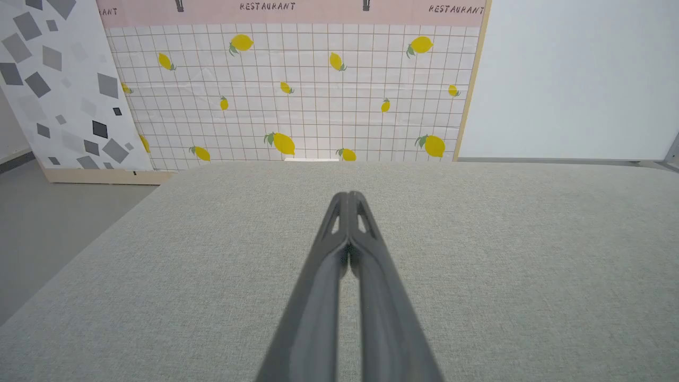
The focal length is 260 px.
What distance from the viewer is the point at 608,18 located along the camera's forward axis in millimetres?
917

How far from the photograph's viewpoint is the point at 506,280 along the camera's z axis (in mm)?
250

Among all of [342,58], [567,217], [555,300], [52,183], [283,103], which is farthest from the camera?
[52,183]

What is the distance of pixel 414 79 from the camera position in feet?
2.92

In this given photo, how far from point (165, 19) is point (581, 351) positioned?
3.888ft

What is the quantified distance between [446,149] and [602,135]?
807mm

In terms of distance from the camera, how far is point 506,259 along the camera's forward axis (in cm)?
27.2

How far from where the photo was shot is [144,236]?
326 mm

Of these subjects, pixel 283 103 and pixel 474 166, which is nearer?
pixel 474 166

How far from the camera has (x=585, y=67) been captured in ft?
3.29

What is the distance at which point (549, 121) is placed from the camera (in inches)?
44.04

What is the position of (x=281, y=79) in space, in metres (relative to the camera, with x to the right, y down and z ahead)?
(-0.198, -0.356, 0.906)

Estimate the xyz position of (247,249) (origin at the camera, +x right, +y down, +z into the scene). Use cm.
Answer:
(-10.3, 7.8, 29.4)

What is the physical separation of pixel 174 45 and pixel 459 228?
102.6 centimetres

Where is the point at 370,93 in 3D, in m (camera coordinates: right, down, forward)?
(0.115, -0.313, 0.918)

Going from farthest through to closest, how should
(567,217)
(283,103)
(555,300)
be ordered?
(283,103), (567,217), (555,300)

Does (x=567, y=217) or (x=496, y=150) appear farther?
(x=496, y=150)

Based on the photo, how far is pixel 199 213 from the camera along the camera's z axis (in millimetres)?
361

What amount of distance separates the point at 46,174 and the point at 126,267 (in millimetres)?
1413

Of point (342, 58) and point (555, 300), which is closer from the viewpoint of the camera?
point (555, 300)

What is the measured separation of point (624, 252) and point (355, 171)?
0.36 metres

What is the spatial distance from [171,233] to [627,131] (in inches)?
69.47

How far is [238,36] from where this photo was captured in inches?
33.15
